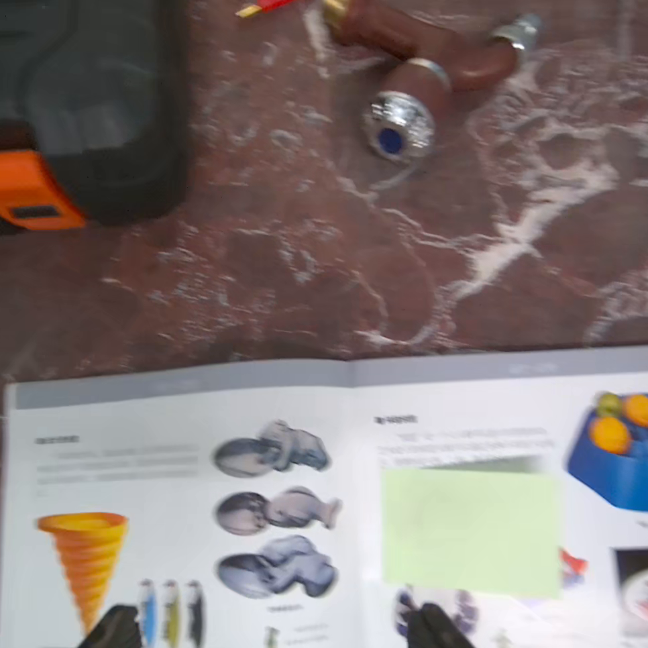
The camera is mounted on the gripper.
If the camera had to face away from the booklet, which way would it rotate, left or right? Answer: right
After mirroring the image horizontally, which of the two has the smaller x coordinate, the pale green sticky note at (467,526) or the booklet? Answer: the pale green sticky note
If I widen the canvas only on the side opposite where the pale green sticky note lies relative to the gripper, do I extend the right or left edge? Answer: left
